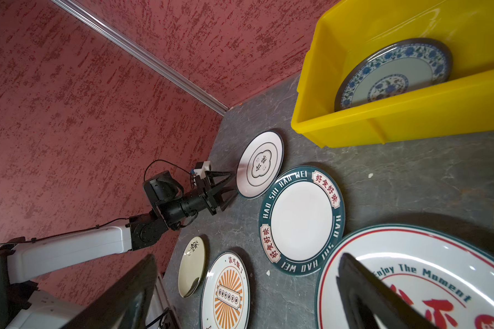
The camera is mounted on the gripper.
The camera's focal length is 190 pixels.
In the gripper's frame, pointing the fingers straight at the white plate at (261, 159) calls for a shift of 0.042 metres right and 0.133 metres down.
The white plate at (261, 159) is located 0.417 metres from the end effector's fingertips.
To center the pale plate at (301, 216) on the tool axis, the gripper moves 0.103 metres right and 0.146 metres down.
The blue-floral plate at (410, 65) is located 0.365 metres from the end effector's fingertips.
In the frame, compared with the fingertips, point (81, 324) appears lower.
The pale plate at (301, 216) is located 0.268 metres from the end effector's fingertips.
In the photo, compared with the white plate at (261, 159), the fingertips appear lower.
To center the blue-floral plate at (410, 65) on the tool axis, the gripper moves 0.250 metres right and 0.084 metres up.
